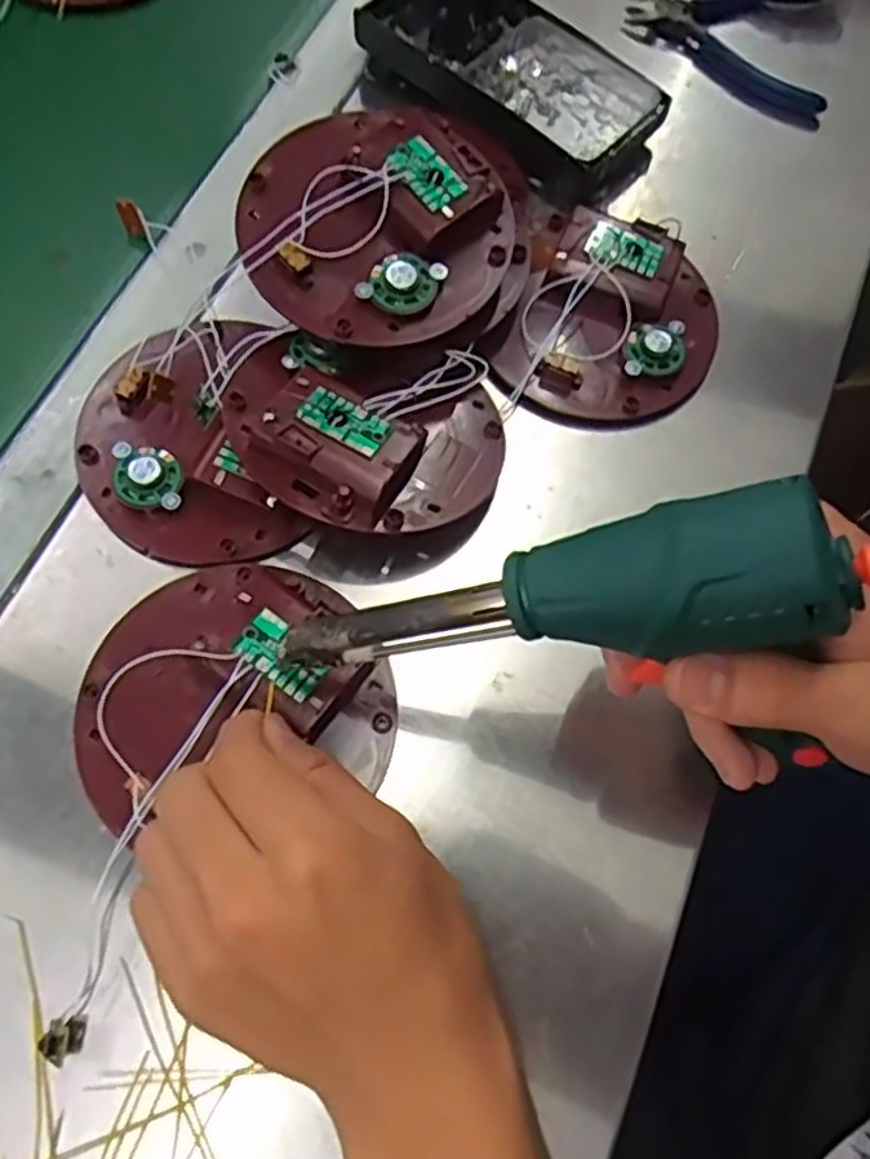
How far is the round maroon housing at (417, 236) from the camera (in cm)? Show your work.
Edges: (235, 228), (516, 228)
Actual span ≈ 12.4 cm
Span in the image = 516 - 235 = 281 px
Focal length ≈ 830 px
Distance from the camera = focal length · actual span / span in the image = 830 · 12.4 / 281 = 36.6 cm
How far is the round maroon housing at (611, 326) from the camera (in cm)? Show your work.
Edges: (491, 358), (714, 356)
Actual span ≈ 10.8 cm
Span in the image = √((714 - 491)² + (358 - 356)²) = 223 px
Distance from the camera = focal length · actual span / span in the image = 830 · 10.8 / 223 = 40.2 cm
